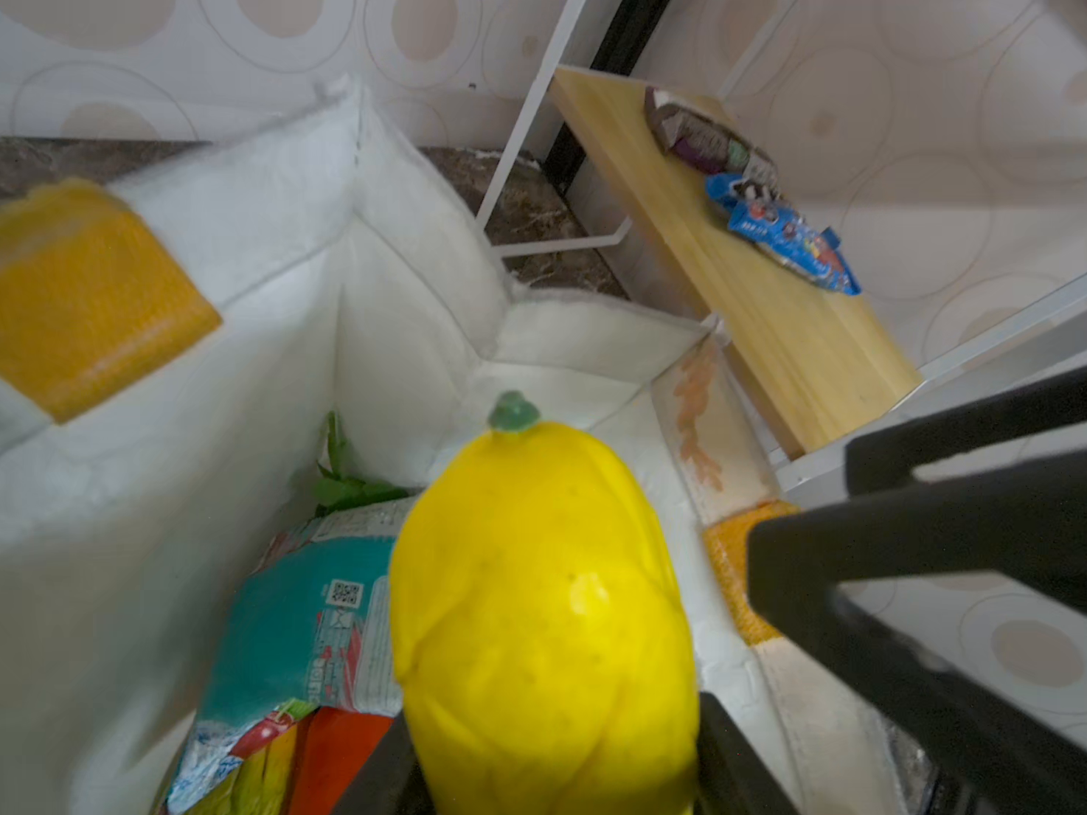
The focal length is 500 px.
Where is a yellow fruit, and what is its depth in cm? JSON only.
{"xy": [577, 766], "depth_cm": 5.9}
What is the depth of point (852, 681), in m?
0.075
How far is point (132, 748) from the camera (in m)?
0.171
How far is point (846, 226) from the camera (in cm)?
43.0
